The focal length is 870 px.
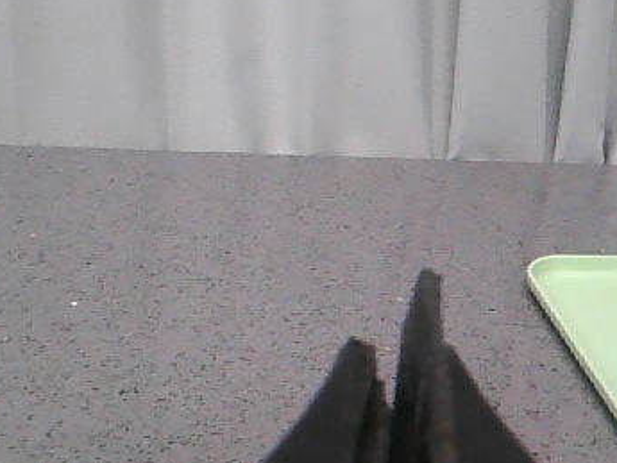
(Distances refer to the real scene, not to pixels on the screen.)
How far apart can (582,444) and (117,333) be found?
0.266 meters

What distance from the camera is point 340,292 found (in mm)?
580

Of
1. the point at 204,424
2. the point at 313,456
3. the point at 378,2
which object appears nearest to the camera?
the point at 313,456

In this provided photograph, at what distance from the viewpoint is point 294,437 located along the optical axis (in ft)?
0.309

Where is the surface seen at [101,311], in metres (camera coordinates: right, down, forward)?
(-0.123, 0.048, 0.545)

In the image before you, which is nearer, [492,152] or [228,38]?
[228,38]

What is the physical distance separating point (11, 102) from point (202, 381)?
407 millimetres

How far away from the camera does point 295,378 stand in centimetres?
48.7

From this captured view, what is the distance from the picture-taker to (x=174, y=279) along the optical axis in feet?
1.928

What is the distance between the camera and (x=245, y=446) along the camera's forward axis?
43.3cm

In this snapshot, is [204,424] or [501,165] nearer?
[204,424]

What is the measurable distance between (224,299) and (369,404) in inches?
18.30

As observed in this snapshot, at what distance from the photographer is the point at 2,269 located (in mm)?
590

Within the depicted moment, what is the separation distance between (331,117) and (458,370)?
28.43 inches

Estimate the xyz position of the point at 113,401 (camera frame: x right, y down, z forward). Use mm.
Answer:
(-98, 86, 463)

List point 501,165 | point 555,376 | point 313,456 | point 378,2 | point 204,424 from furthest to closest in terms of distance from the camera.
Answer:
1. point 501,165
2. point 378,2
3. point 555,376
4. point 204,424
5. point 313,456

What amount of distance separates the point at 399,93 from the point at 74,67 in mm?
286

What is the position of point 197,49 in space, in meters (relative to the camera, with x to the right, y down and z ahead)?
(-0.096, -0.160, 0.783)

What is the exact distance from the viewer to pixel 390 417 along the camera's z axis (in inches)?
4.76

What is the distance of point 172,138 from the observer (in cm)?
81.5

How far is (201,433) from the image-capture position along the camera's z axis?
0.441 meters

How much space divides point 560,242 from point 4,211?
417mm
